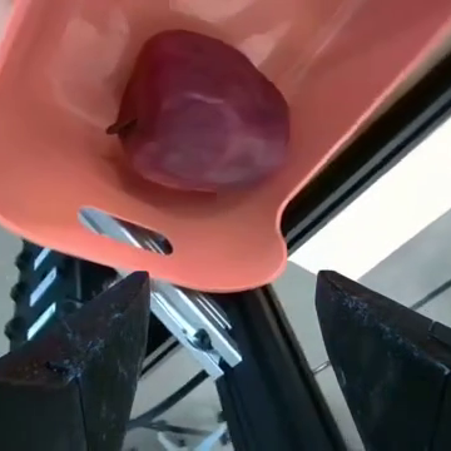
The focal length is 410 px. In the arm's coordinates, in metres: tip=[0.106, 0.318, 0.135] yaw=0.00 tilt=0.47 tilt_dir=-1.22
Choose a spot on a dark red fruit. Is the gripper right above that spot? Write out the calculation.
Dark red fruit: at (201, 113)
Where the gripper would land: (198, 131)
Gap right in the picture ≈ 0.002 m
Gap up in the picture ≈ 0.006 m
Picture right, in the arm's axes = (cos(yaw), sin(yaw)) = (cos(0.00), sin(0.00)) = (1.000, 0.000)
Picture up, in the arm's axes = (-sin(yaw), cos(yaw)) = (0.000, 1.000)
Move = gap right × picture right + gap up × picture up = 0.002 × (1.000, 0.000) + 0.006 × (0.000, 1.000) = (0.002, 0.006) m
Goal = tip + move = (0.106, 0.318) + (0.002, 0.006) = (0.108, 0.324) m
Distance to move = √(0.002² + 0.006²) = 0.006 m
Lined up (within 0.02 m)? 0.006 < 0.02, so yes
